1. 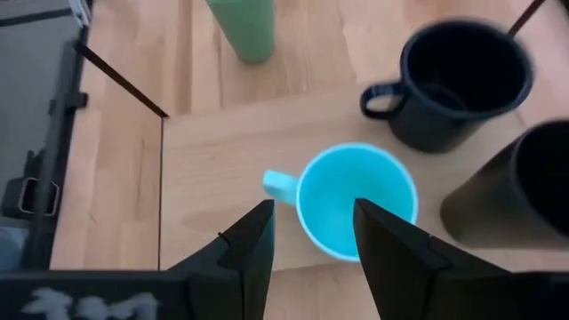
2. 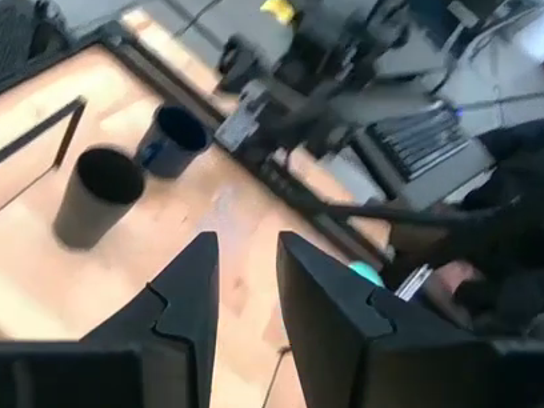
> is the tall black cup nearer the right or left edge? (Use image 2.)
left
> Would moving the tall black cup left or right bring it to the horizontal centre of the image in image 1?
left
